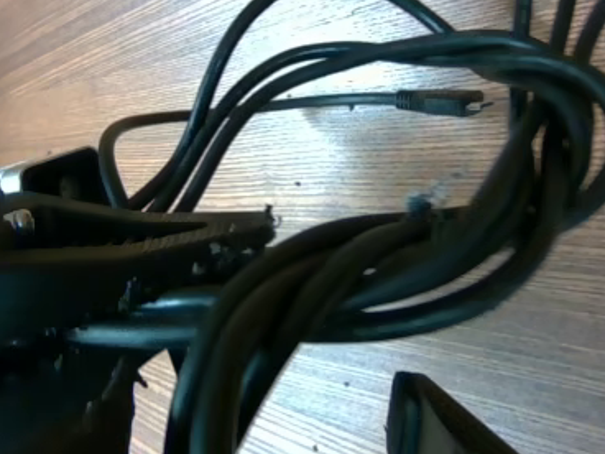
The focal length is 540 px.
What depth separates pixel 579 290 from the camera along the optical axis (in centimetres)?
22.2

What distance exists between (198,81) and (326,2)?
10.1 centimetres

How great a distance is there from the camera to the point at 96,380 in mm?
107

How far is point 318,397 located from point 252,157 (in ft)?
0.476

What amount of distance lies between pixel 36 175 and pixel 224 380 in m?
0.133

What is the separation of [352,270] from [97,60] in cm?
34.7

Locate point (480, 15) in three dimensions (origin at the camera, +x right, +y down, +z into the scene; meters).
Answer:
(0.073, -0.087, 0.220)

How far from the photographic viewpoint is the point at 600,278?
216 millimetres

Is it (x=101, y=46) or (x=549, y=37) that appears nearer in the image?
(x=549, y=37)

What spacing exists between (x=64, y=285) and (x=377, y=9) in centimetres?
20.0

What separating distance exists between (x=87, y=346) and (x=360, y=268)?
0.056 metres

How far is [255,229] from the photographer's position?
0.395 feet

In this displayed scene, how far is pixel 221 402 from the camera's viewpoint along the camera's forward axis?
85 millimetres

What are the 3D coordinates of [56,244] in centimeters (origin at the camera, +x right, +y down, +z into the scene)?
(-6.2, 0.4, 13.1)

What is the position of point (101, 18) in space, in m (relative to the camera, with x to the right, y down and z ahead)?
(-0.145, -0.150, 0.367)

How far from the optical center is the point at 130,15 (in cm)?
34.7

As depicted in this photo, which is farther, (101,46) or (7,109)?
(7,109)

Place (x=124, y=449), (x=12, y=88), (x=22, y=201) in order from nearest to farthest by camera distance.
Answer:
1. (x=124, y=449)
2. (x=22, y=201)
3. (x=12, y=88)

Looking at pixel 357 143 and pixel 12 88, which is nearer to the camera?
pixel 357 143

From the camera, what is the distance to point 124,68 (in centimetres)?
36.3

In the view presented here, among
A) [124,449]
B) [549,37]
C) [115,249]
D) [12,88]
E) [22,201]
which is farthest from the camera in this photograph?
[12,88]

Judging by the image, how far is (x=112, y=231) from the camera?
5.12 inches

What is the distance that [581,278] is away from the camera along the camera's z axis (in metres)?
0.220
